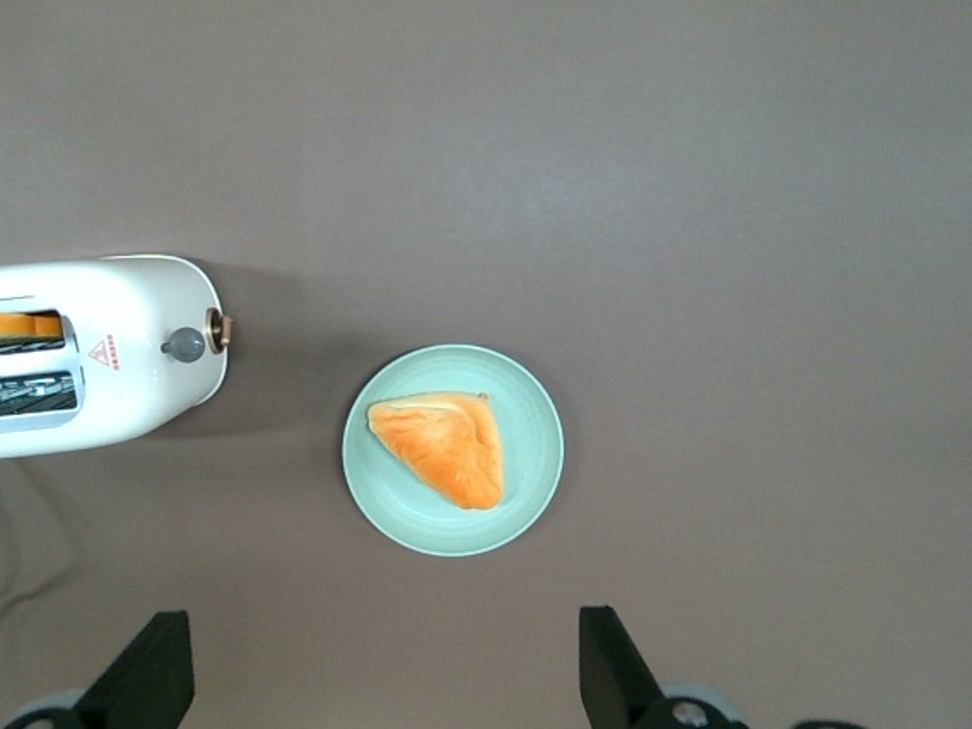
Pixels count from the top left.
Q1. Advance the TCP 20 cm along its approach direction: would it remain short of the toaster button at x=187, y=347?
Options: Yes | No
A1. Yes

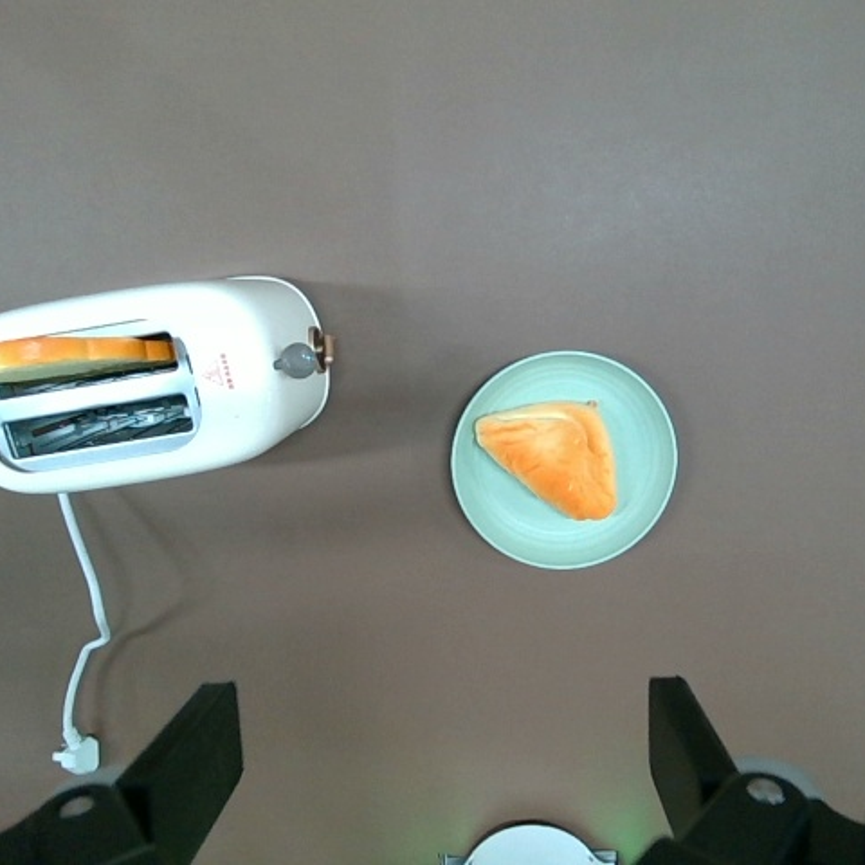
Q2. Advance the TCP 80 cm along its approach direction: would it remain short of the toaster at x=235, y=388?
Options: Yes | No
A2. No

